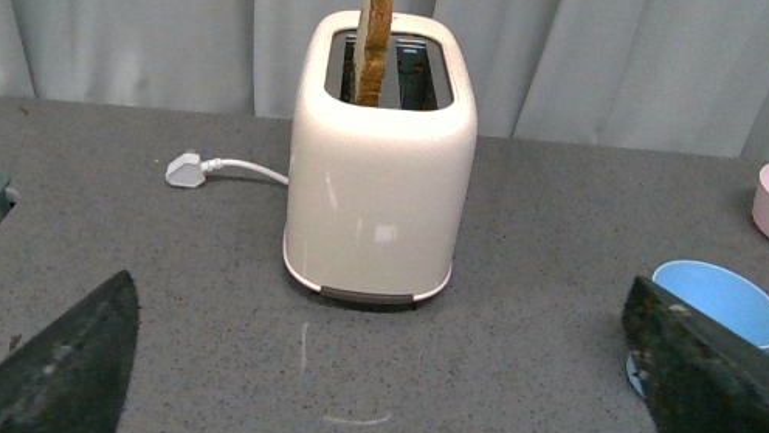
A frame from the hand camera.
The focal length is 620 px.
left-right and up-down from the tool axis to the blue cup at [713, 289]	right: 26.3 centimetres, down: 21.0 centimetres
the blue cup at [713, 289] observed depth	42.4 centimetres
